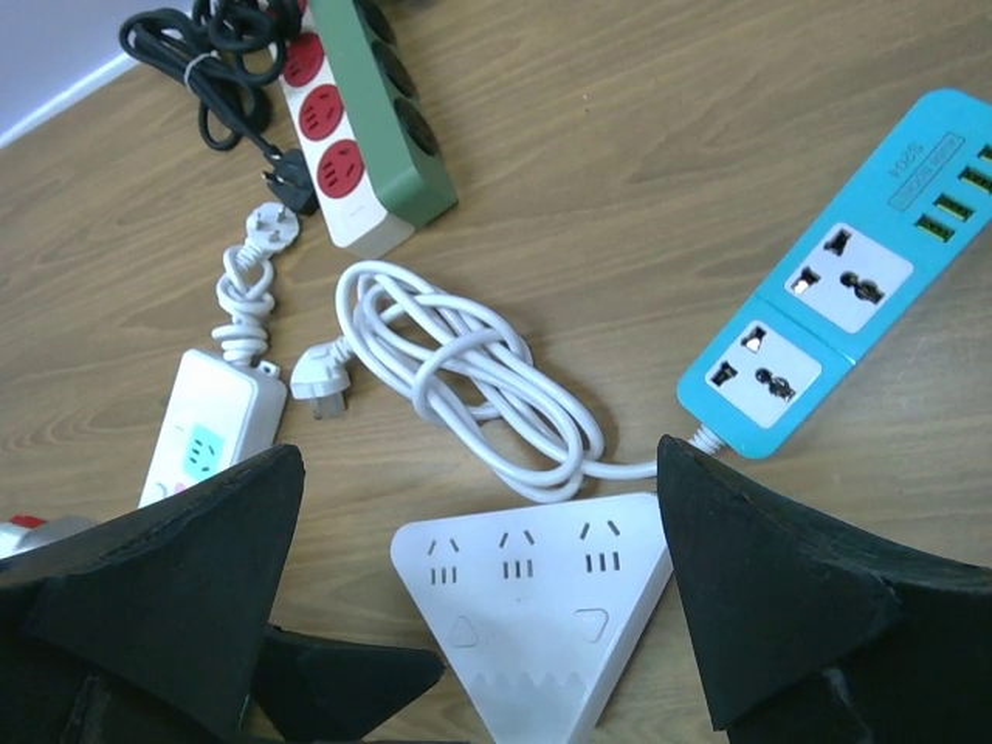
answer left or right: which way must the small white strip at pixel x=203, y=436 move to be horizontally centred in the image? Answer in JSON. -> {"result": "right"}
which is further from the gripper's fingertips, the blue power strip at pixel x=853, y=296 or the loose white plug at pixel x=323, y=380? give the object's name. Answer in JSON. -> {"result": "loose white plug"}
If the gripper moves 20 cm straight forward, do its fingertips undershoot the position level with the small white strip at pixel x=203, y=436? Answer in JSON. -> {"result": false}
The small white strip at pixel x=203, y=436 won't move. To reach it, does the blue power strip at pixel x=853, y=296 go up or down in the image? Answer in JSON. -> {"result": "down"}
